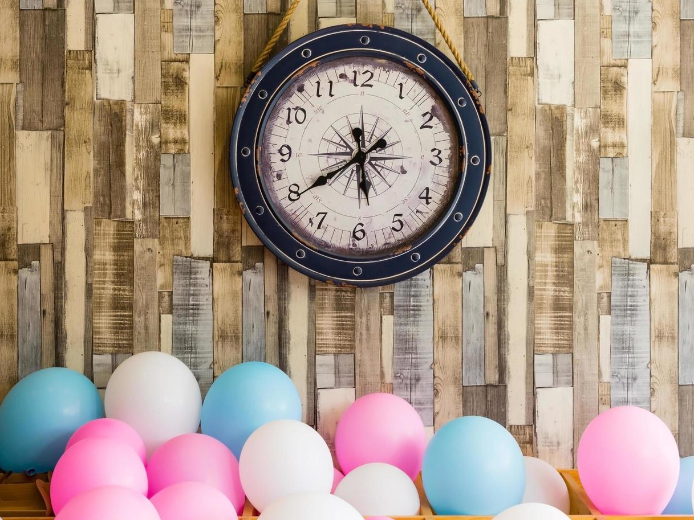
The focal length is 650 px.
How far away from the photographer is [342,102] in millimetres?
1954

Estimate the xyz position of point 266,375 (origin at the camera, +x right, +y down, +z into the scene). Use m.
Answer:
(-0.23, 0.33, 1.84)

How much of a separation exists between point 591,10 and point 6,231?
1.94 meters

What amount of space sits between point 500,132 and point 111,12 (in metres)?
1.25

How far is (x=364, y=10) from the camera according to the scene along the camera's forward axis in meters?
2.00

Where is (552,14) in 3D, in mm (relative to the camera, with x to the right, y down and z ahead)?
(644, -768, 2017)

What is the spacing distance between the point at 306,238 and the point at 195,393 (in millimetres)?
556

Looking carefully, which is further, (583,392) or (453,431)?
(583,392)

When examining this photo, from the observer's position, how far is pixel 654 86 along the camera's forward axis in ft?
6.66

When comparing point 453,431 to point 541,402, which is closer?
point 453,431

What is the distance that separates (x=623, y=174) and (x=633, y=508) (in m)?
1.01

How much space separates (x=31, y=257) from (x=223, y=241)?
59 centimetres

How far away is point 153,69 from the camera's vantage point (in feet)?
6.61

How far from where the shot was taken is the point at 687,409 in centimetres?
207

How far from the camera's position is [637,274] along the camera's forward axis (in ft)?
6.74

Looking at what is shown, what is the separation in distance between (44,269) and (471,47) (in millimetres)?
1493

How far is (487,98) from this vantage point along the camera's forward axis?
2023mm

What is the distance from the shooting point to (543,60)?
2.02 m

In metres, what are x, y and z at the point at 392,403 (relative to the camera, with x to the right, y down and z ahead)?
(0.13, 0.42, 1.87)

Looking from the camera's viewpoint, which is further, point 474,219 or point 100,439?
point 474,219

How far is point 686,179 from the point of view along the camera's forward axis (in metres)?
2.04
